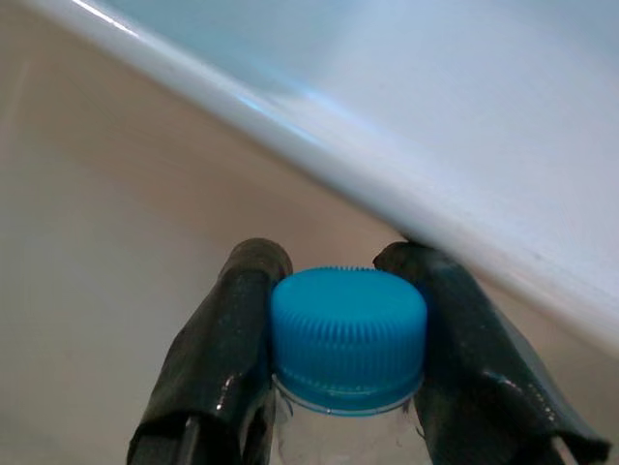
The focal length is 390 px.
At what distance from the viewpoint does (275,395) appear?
68mm

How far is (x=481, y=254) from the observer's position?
0.089 metres

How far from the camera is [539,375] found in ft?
0.192

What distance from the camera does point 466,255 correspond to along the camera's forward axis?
0.082 meters

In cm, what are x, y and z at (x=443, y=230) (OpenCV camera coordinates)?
(2.9, 0.0, 8.1)

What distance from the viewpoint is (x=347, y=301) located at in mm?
67

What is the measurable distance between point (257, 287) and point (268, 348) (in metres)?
0.011

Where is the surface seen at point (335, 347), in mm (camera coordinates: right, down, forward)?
(4, 19, 61)

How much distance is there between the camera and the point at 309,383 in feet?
0.208

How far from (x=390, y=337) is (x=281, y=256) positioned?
0.110 ft

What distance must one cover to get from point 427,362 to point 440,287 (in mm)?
14

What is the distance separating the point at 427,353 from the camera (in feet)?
0.223

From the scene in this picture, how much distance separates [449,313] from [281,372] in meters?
0.030

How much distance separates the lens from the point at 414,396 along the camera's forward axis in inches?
2.73

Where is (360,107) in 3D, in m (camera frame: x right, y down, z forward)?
(0.016, -0.038, 0.119)

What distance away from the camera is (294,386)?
0.065m

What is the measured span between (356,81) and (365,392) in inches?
3.65
